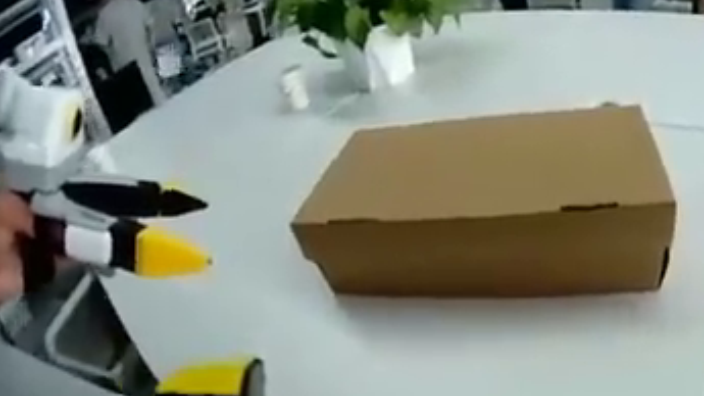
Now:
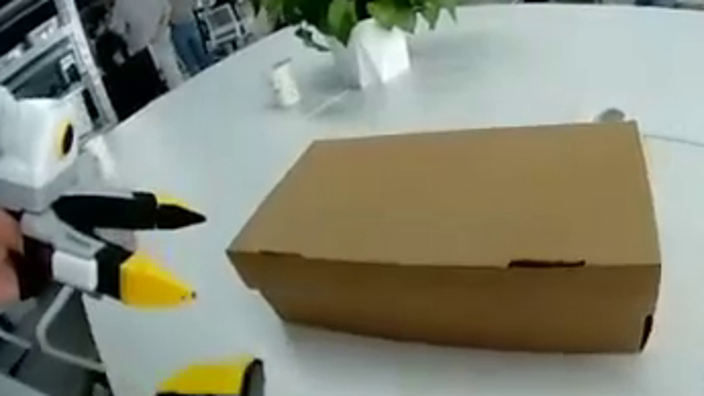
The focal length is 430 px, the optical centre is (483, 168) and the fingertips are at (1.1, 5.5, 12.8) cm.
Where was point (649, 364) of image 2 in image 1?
[666, 300]
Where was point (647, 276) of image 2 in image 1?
[665, 214]
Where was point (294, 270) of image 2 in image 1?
[353, 238]
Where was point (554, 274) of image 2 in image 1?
[587, 218]
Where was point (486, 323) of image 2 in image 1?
[527, 270]
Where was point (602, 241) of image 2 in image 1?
[625, 190]
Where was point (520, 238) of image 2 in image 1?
[554, 194]
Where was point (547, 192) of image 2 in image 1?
[575, 158]
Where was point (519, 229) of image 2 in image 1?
[551, 188]
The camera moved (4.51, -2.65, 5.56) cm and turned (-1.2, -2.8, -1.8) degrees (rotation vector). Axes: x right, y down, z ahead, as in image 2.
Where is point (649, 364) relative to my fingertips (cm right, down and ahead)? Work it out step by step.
Same point in image 1: (666, 300)
Lens distortion: too large to triangulate
Depth by eye ≈ 24.4 cm
Right of the camera ≈ 10.8 cm
Down from the camera ≈ 12.7 cm
From the fingertips = (right, down, depth) - fingertips = (10.8, 12.7, 24.4) - (1.1, 5.5, 12.8) = (9.7, 7.2, 11.6) cm
Would closing now pinch that exact spot? no
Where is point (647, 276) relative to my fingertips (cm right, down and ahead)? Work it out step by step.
Same point in image 1: (665, 214)
Lens distortion: large, but it mostly cancels out here
With the camera's turn undone = (665, 214) rotated by (1.2, 2.8, 1.8) degrees = (688, 212)
Parallax in y = 212 - 276 = -64 px
Pixels from centre = 212 - 168 = 44 px
Depth = (focal length · move down - pixels from centre · move ahead) / parallax = (430 · (-2.65) - 44 · 5.56) / (-64) = (-1139.5 - 244.64) / (-64) = -1384.14 / (-64) = 21.6 cm
Right of the camera ≈ 8.9 cm
Down from the camera ≈ 5.9 cm
From the fingertips = (right, down, depth) - fingertips = (8.9, 5.9, 21.6) - (1.1, 5.5, 12.8) = (7.8, 0.4, 8.8) cm
Would closing now pinch that exact spot? no
